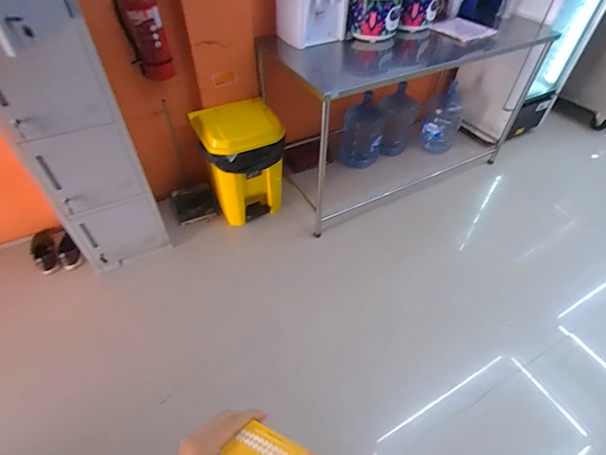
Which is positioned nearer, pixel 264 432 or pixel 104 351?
pixel 264 432

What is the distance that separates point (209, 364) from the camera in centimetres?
200.8

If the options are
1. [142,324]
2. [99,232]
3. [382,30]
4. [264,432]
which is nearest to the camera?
[264,432]

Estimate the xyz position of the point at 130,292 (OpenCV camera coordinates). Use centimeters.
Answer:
(-89.3, 33.9, 180.6)

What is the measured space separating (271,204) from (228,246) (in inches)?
14.17

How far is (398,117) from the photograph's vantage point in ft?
7.571

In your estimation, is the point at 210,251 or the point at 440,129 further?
the point at 440,129

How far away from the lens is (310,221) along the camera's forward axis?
2001mm

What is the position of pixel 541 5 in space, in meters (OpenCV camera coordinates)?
(1.267, -1.181, 1.853)

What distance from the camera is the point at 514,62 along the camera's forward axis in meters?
2.121

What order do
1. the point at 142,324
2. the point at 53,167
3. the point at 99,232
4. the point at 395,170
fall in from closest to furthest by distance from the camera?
the point at 53,167 < the point at 99,232 < the point at 142,324 < the point at 395,170

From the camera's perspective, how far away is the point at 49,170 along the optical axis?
1235 millimetres

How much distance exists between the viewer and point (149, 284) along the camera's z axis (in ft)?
6.007

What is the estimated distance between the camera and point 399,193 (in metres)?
2.154

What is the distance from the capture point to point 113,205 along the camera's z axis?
1479 mm

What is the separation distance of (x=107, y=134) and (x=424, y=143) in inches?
79.03

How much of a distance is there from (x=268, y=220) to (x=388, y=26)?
1.168m

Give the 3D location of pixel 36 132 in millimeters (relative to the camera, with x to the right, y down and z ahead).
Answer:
(-851, -303, 1112)

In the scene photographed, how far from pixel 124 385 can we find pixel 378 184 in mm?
1807

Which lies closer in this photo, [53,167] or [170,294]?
[53,167]

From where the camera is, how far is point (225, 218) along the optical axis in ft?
6.478

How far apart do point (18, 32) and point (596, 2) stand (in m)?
2.759

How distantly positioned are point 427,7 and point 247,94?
3.292ft
